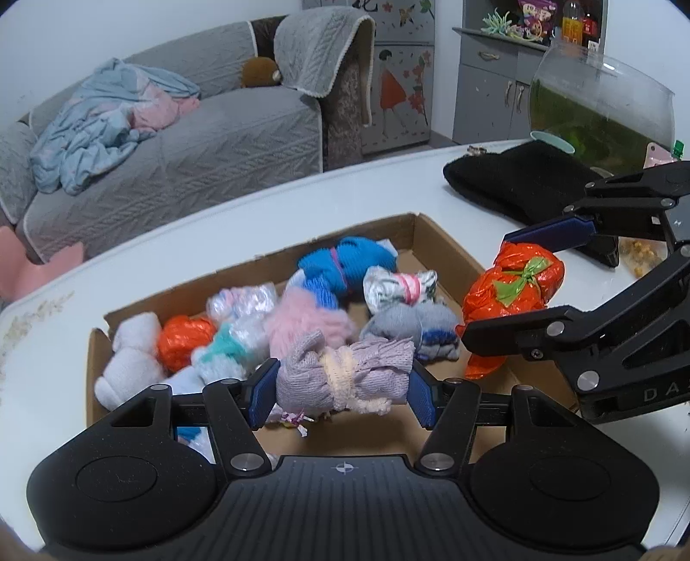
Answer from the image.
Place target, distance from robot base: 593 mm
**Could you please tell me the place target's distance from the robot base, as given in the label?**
The place target is given as 593 mm from the robot base.

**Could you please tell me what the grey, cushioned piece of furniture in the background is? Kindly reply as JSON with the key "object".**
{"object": "sofa"}

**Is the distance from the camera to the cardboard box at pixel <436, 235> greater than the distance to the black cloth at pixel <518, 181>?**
No

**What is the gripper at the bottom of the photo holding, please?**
A greyish-purple cloth bundle.

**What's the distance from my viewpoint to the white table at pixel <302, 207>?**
15.9 inches

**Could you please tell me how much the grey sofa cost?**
I'm sorry, but I can't tell the sofa's price from a photo.

